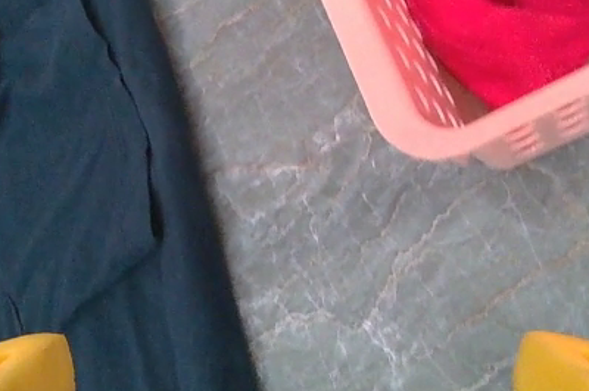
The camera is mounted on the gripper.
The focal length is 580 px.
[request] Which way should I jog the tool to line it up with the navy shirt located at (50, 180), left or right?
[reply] left
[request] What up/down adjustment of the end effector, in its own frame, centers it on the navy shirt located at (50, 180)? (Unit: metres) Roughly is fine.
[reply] down 0.08 m
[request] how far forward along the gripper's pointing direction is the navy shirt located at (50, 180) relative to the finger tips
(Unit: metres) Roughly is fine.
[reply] 0.21 m
